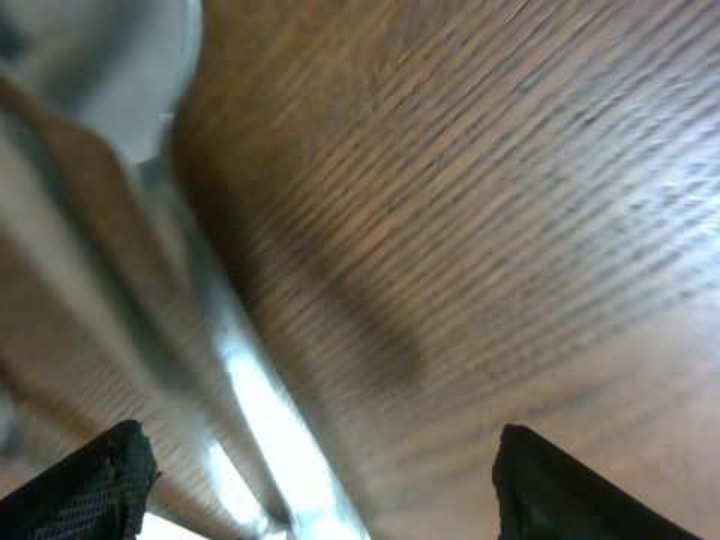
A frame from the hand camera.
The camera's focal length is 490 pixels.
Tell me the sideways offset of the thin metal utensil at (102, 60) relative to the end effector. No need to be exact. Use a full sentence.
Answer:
Laterally, the thin metal utensil at (102, 60) lies away from the gripper tips by 0.04 meters to the left.
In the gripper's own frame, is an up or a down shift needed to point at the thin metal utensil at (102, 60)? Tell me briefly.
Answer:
It's up.
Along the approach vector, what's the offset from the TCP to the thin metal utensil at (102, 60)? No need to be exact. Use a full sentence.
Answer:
The gripper's remaining advance to be level with the thin metal utensil at (102, 60) is 0.02 meters.
